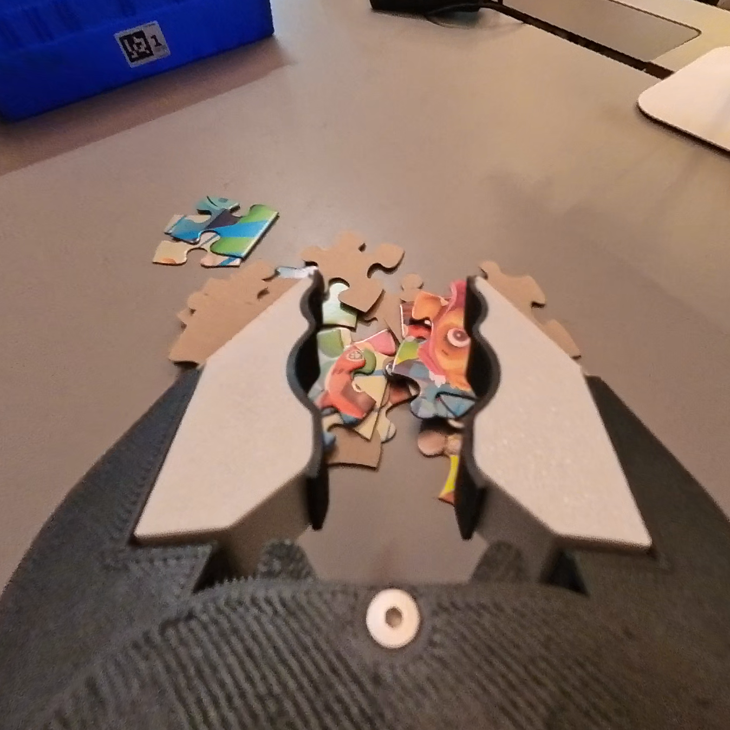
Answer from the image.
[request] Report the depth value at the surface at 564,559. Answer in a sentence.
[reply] The surface at 564,559 sits 6.4 cm from the camera.
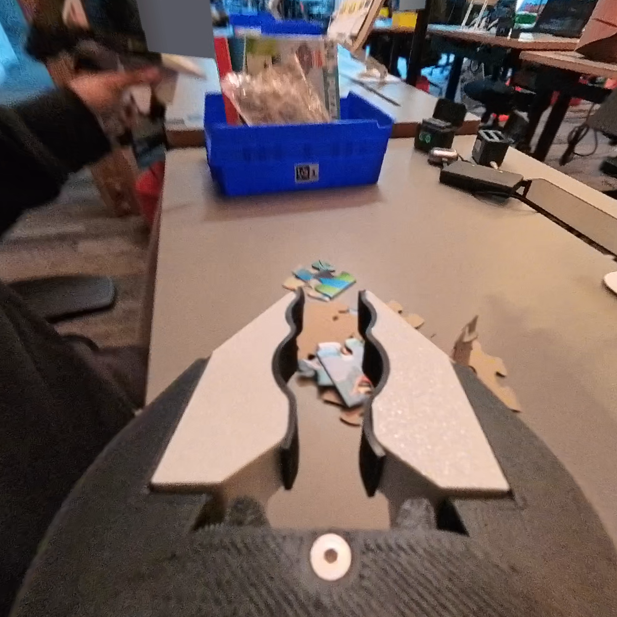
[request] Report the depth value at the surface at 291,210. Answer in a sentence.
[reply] The surface at 291,210 sits 53.3 cm from the camera.
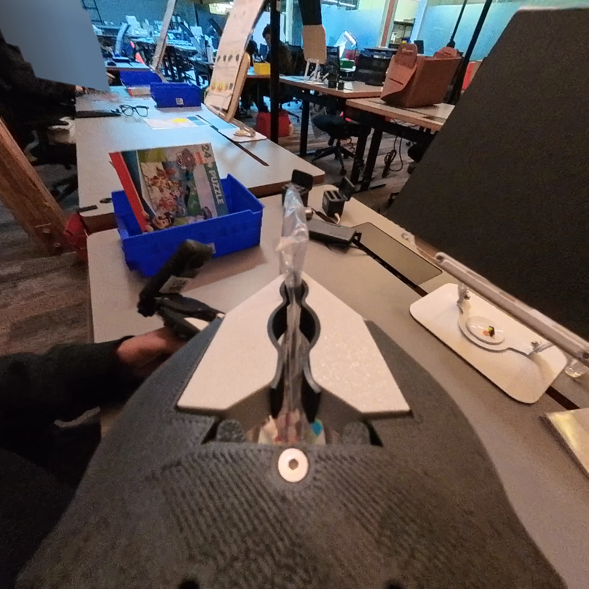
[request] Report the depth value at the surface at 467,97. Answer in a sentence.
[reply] The surface at 467,97 sits 36.0 cm from the camera.
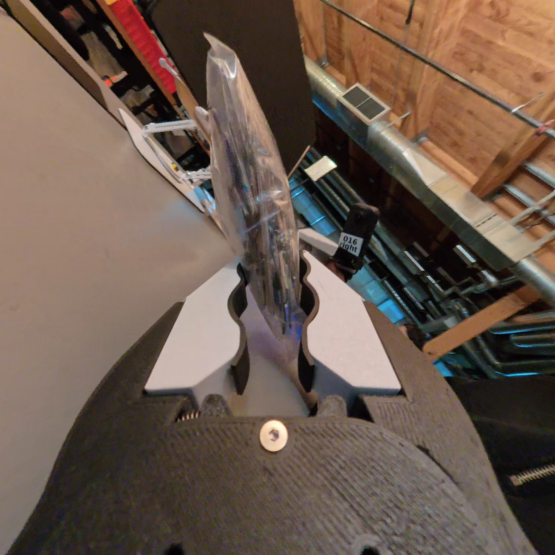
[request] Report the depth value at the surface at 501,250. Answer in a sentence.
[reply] The surface at 501,250 sits 228.5 cm from the camera.
